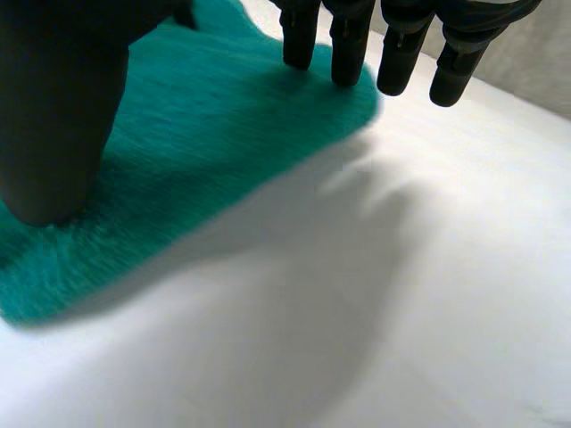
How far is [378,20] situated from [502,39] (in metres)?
0.22

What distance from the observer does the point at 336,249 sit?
0.512 feet

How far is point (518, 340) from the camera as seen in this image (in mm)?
140

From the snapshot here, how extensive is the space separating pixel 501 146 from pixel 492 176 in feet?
0.26

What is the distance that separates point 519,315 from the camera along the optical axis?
5.93 inches

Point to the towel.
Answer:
(205, 134)

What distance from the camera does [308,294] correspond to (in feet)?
0.44

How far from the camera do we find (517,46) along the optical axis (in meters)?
0.51

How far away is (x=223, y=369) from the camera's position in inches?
4.26

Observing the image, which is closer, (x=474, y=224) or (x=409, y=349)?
(x=409, y=349)

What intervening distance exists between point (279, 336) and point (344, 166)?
121 mm

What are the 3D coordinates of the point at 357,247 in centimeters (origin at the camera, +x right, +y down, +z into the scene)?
(3.4, 1.7, 16.0)

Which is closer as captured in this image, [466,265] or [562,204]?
[466,265]

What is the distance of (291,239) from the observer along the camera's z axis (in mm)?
154

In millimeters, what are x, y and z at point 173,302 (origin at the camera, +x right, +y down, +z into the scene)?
(-37, 31, 120)

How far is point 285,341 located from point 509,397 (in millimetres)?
79

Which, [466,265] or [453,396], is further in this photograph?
[466,265]

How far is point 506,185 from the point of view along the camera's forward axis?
0.25 metres
